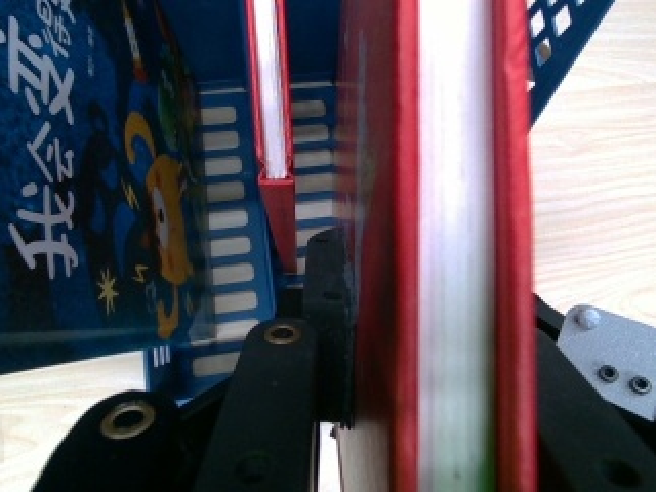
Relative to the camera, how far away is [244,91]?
15.90 inches

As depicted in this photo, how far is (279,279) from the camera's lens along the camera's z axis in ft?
1.23

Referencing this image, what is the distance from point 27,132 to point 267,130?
0.239 ft

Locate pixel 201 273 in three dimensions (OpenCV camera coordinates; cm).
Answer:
(-9.5, 2.1, 33.6)

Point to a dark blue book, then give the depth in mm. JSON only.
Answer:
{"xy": [31, 162], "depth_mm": 136}

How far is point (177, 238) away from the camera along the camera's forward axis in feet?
0.92

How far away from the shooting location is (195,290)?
31.2 centimetres

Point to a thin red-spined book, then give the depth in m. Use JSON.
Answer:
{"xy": [271, 101], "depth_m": 0.141}

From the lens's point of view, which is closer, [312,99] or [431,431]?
[431,431]

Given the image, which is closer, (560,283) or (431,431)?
(431,431)

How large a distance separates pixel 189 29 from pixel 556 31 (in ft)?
0.80

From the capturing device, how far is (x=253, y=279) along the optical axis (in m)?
0.38

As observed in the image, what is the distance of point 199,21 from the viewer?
318 mm

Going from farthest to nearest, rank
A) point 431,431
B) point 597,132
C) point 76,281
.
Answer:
1. point 597,132
2. point 76,281
3. point 431,431

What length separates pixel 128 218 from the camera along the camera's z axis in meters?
0.20

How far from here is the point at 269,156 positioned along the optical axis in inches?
5.50

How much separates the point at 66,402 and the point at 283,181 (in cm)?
31.4

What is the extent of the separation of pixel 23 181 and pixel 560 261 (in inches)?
16.61

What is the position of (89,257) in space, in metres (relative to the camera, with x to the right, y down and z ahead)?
(-0.089, 0.004, 0.165)
